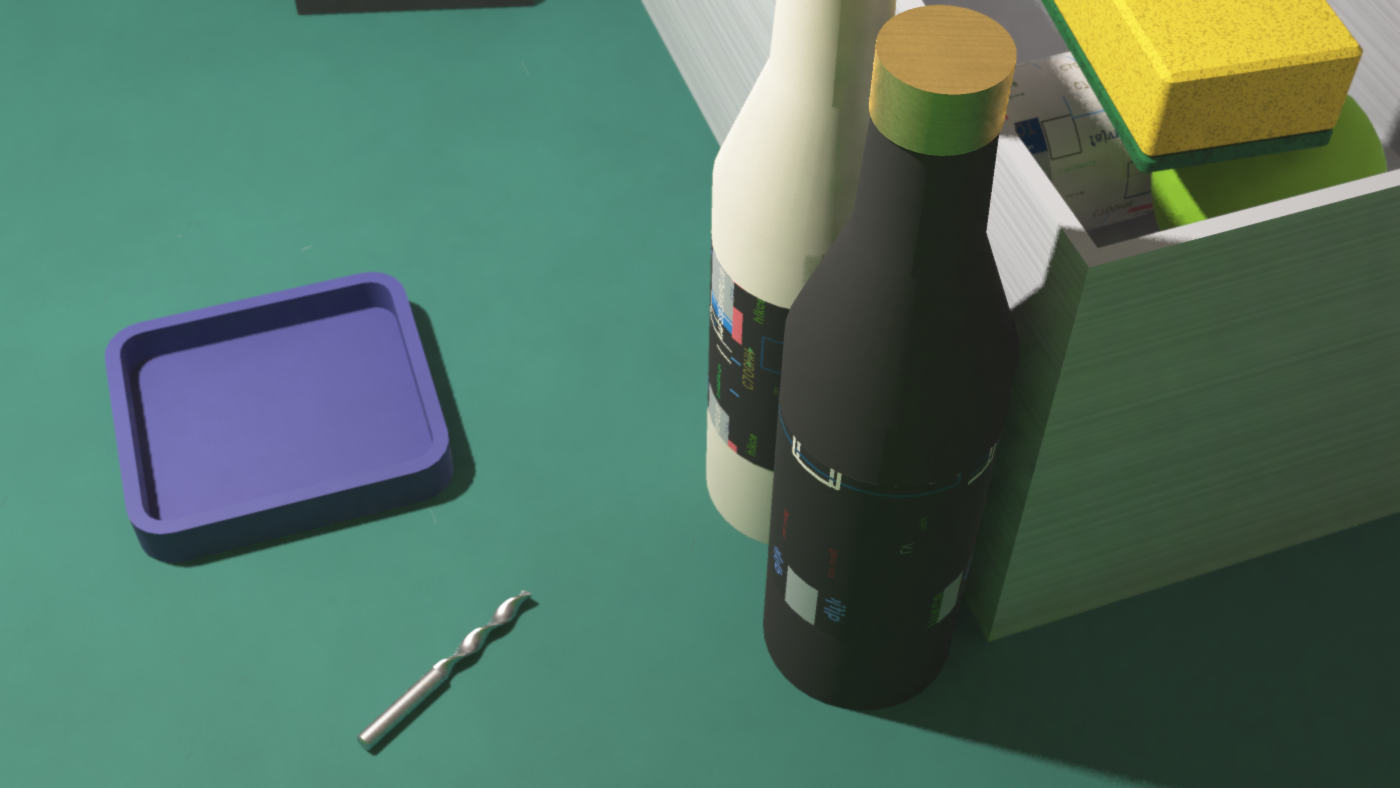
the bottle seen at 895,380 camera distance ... 40.5 centimetres
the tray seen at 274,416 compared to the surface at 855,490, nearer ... the surface at 855,490
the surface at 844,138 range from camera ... 43.3 centimetres
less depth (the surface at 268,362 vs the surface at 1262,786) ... the surface at 1262,786
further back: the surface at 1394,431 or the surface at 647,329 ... the surface at 647,329
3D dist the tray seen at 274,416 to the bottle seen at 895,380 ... 26.6 centimetres
